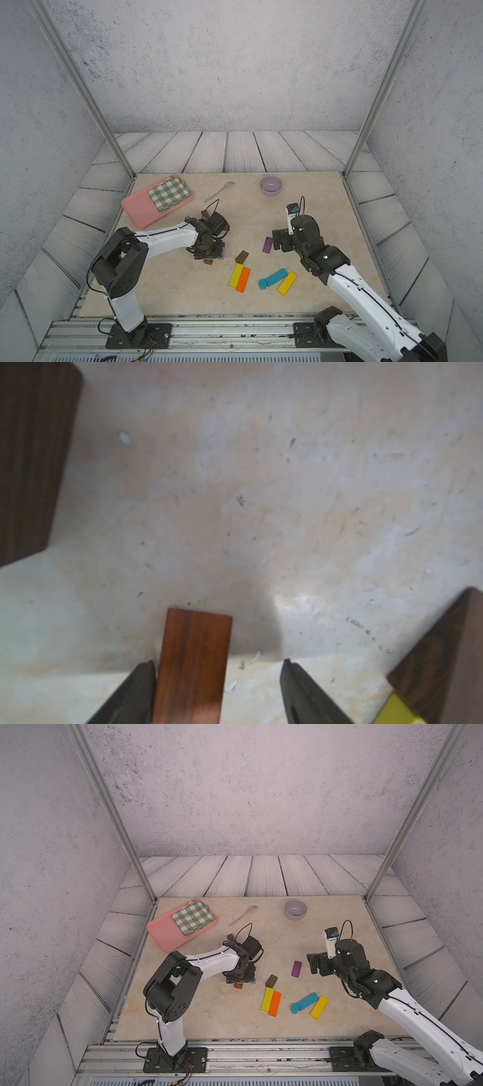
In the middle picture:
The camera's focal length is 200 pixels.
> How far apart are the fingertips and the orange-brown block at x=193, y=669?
13 millimetres
